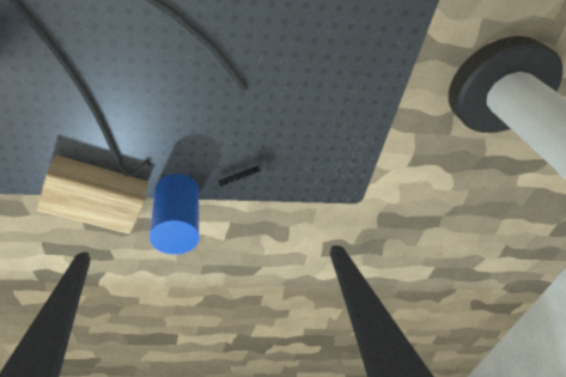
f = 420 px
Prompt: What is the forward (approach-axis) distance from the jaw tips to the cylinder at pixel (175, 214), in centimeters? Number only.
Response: 18.8

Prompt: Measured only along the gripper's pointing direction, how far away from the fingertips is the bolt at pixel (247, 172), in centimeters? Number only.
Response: 23.6

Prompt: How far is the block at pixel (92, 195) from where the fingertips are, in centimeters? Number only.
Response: 29.2

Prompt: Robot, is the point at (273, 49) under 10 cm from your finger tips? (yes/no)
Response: no

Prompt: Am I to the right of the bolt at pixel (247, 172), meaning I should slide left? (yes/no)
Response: no

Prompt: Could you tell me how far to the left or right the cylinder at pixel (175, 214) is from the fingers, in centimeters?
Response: 3.3 left

